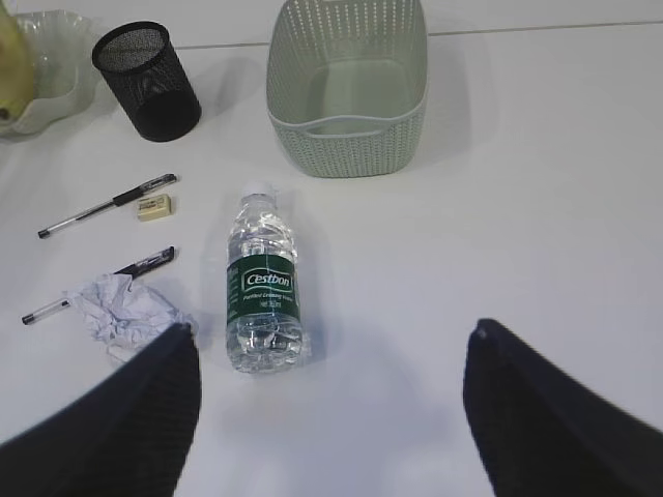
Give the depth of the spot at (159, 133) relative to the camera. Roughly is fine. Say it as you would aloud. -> Five hundred eighty-one millimetres
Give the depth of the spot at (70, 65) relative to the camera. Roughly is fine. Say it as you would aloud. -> Six hundred eighty-two millimetres
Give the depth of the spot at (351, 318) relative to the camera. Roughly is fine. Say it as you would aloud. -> Four hundred forty millimetres
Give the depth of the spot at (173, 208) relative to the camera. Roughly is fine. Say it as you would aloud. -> Five hundred thirty-five millimetres
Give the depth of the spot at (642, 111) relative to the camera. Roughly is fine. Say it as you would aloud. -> Five hundred fifteen millimetres
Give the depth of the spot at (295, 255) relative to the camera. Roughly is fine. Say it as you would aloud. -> Four hundred sixty-eight millimetres
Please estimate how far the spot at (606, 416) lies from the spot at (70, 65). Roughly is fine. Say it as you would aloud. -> Seven hundred sixty millimetres
